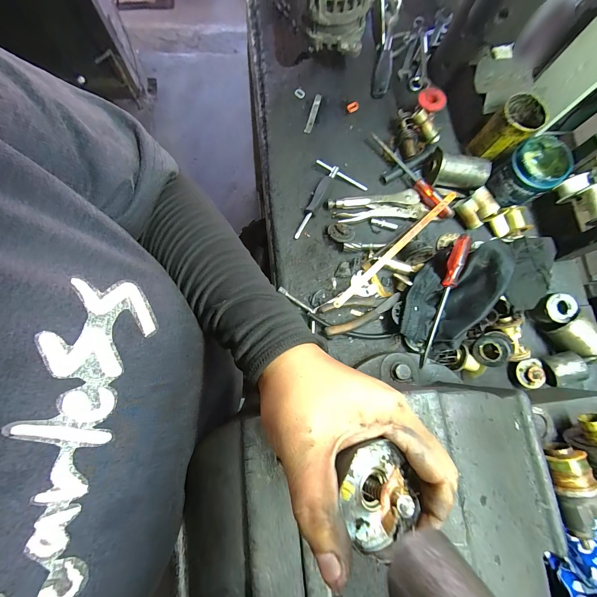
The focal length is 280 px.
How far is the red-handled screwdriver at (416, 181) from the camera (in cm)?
53.7
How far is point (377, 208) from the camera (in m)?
0.524
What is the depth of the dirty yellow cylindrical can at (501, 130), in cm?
50.9
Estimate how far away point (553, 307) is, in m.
0.462
